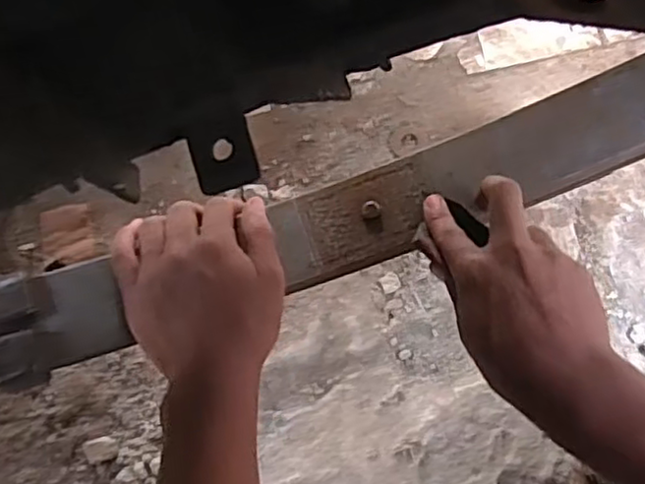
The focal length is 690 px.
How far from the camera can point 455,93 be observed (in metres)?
0.784

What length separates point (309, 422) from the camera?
0.723m

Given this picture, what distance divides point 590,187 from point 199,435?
1.665 ft

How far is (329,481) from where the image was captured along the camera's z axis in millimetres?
709

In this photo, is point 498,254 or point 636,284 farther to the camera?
point 636,284

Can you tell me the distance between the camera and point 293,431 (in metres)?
0.725

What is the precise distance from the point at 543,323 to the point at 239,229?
0.225 m

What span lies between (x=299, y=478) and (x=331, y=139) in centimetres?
36.1

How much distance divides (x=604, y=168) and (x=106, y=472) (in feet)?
1.823

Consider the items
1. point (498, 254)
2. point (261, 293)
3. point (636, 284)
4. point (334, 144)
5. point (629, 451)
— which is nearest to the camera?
point (629, 451)

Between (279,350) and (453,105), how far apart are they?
1.096 feet

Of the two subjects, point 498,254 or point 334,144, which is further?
point 334,144

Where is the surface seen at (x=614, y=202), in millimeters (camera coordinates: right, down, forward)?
(319, -44, 712)

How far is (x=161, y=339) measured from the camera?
0.472m

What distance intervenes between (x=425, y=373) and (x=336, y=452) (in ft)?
0.384

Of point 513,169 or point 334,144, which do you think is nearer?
point 513,169

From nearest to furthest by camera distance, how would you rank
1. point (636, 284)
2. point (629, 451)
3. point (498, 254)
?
point (629, 451)
point (498, 254)
point (636, 284)

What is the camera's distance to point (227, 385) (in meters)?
0.441

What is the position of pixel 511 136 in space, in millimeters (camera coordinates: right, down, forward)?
(145, -81, 502)

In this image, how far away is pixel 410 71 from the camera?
0.805 meters

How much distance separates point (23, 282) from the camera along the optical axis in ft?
1.644

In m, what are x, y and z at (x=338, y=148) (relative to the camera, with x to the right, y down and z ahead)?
(0.023, -0.110, 0.786)

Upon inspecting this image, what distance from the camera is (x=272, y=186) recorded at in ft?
2.566
